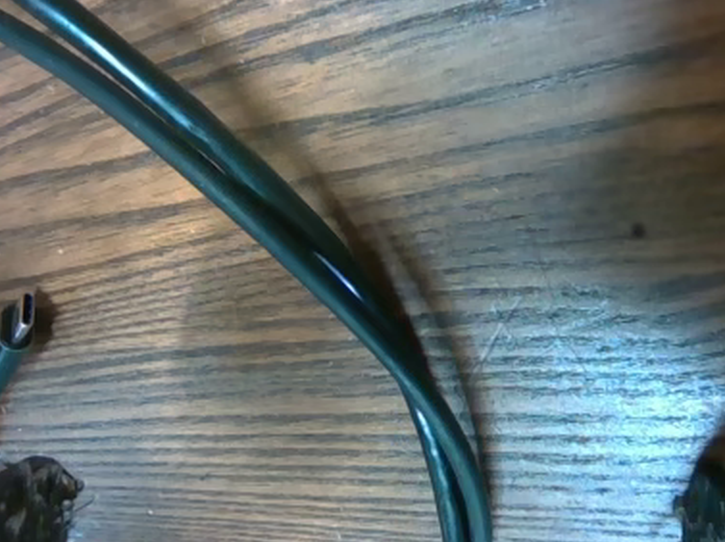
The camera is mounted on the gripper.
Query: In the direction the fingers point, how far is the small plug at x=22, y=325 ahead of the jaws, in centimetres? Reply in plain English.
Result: Measured along the approach axis, the fingertips are short of the small plug at x=22, y=325 by 3.9 cm.
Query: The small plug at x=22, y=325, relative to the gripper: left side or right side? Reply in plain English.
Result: To center on the small plug at x=22, y=325, the arm must translate left.
